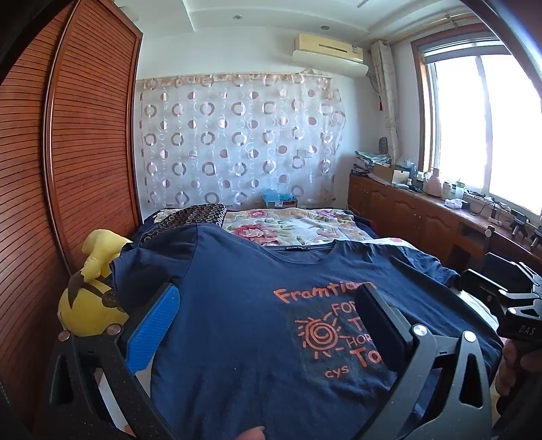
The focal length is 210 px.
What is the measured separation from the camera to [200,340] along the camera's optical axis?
22.9 centimetres

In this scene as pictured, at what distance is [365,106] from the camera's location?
192.1 centimetres

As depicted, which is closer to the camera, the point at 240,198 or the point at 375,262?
the point at 375,262

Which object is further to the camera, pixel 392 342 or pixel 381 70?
pixel 381 70

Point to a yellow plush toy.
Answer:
(91, 305)

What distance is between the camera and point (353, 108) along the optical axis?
193.1 centimetres

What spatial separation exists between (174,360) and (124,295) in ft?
0.441

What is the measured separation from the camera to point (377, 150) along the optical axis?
7.015 ft

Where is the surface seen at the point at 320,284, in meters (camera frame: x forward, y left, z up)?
(0.360, -0.099, -0.101)

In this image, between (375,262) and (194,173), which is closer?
(375,262)

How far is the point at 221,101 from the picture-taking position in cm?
177.3

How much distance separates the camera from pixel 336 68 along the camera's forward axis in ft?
5.397

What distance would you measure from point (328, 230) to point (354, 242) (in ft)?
2.535

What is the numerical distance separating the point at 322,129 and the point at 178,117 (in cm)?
149.7

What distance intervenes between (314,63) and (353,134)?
2.982ft

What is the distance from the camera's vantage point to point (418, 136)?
1486 millimetres

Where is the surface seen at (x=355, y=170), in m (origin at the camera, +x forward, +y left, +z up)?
(2.147, -1.010, 0.648)

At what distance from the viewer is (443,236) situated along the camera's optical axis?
1046 millimetres
